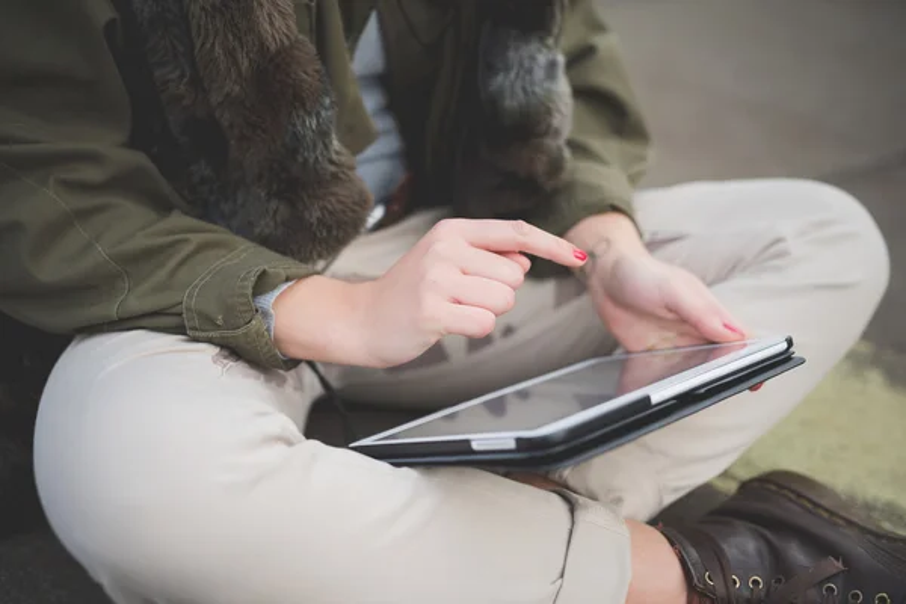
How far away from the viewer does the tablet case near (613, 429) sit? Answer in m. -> 0.777 m
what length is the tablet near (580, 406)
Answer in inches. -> 10.2 in
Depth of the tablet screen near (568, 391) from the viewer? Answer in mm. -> 921 mm
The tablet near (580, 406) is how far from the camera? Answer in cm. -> 85.9 cm
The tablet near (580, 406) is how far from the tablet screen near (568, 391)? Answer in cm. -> 6.3 cm
